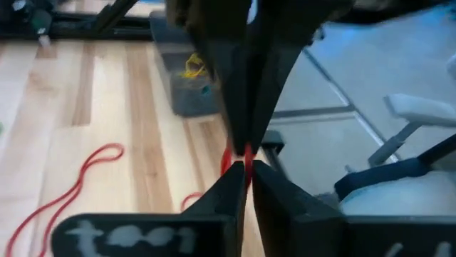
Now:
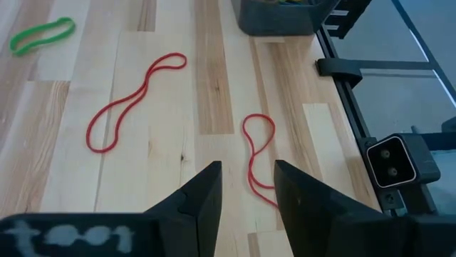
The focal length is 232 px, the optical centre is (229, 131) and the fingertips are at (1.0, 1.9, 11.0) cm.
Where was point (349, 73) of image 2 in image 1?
[273, 142]
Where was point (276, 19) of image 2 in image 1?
[203, 102]
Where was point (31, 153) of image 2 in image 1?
out of view
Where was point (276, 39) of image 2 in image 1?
[206, 118]
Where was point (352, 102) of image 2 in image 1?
[280, 167]
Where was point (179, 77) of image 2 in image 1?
[116, 168]
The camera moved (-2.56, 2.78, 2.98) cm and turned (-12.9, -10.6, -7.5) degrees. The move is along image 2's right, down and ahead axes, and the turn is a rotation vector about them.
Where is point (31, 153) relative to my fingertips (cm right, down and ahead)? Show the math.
Match in image 1: out of view, so can't triangulate
Depth ≈ 21.5 cm
Right of the camera ≈ -18.6 cm
Down from the camera ≈ 2.1 cm
From the fingertips = (right, down, depth) - fingertips = (-18.6, 2.1, 21.5) - (1.0, 1.9, 11.0) = (-19.6, 0.2, 10.5) cm
Between the fingers? no
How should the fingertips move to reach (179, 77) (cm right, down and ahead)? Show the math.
Match in image 1: (116, 168)
Lens distortion: small
Corrected for the turn = (116, 168) rotated by (12.9, 10.6, 7.5) degrees = (165, 103)
Parallax in y = 103 - 77 = 26 px
Pixels from centre = 103 - 131 = -28 px
Depth = (focal length × move down - pixels from centre × move ahead) / parallax = (232 × 2.78 - (-28) × 2.98) / 26 = (644.96 - (-83.44)) / 26 = 728.4 / 26 = 28.0 cm
Right of the camera = (x - centre x) × depth / focal length = (179 - 229) × 28.0 / 232 = -6.0 cm
Down from the camera = (y - centre y) × depth / focal length = (77 - 131) × 28.0 / 232 = -6.5 cm
From the fingertips = (right, down, depth) - fingertips = (-6.0, -6.5, 28.0) - (1.0, 1.9, 11.0) = (-7.0, -8.4, 17.0) cm
Between the fingers? no
